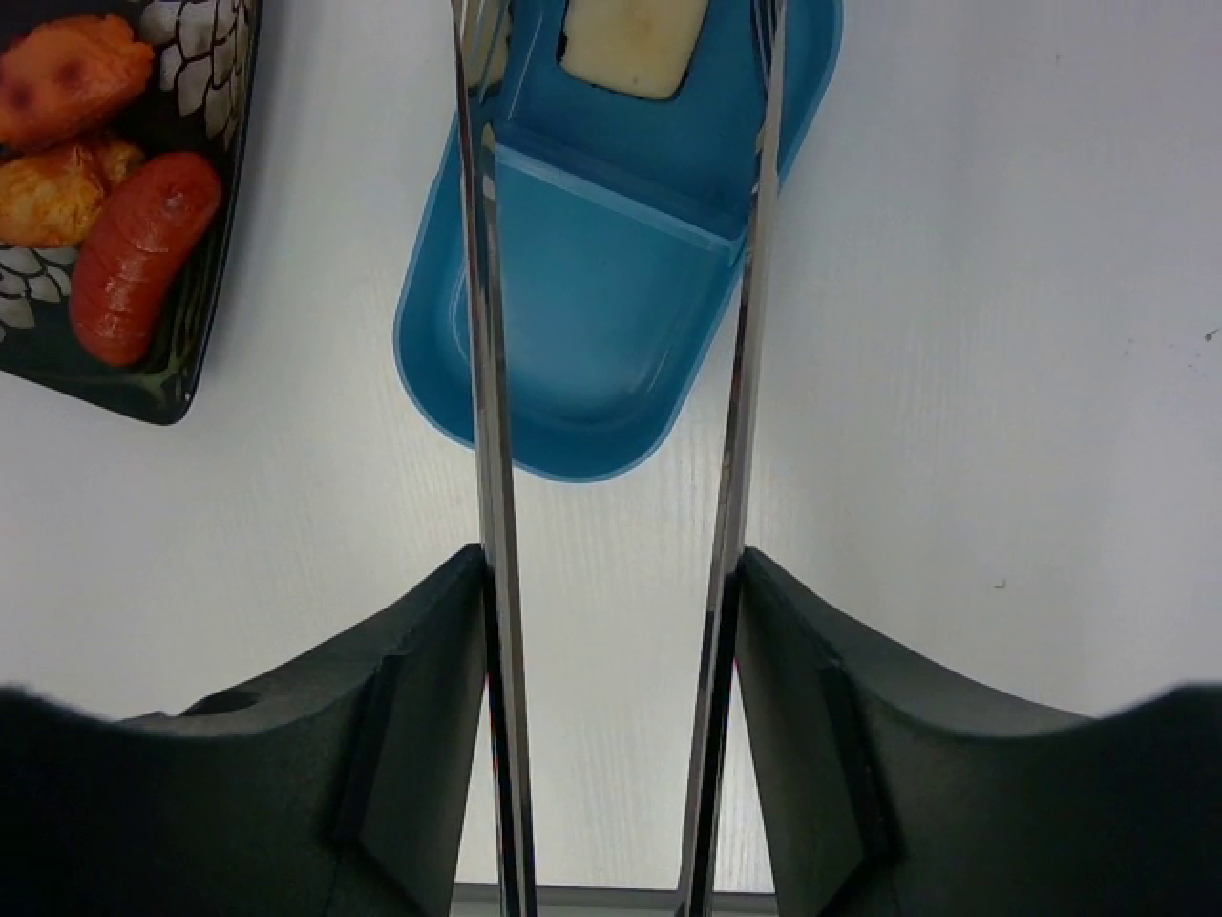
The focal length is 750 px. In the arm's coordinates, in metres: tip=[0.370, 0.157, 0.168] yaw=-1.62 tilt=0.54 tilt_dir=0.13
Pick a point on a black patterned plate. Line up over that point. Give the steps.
Black patterned plate: pixel (193, 106)
Where the gripper would land: (654, 392)
Error right in the picture ≈ -0.163 m
Error up in the picture ≈ 0.103 m
Picture right, in the arm's axes = (cos(yaw), sin(yaw)) = (cos(-1.62), sin(-1.62)) = (-0.049, -0.999)
Picture up, in the arm's axes = (-sin(yaw), cos(yaw)) = (0.999, -0.049)
Move = error right × picture right + error up × picture up = -0.163 × (-0.049, -0.999) + 0.103 × (0.999, -0.049) = (0.111, 0.158) m
Goal = tip + move = (0.370, 0.157) + (0.111, 0.158) = (0.481, 0.315) m
Distance to move = √(0.111² + 0.158²) = 0.193 m
Already lined up (within 0.02 m)? 0.193 ≥ 0.02, so no
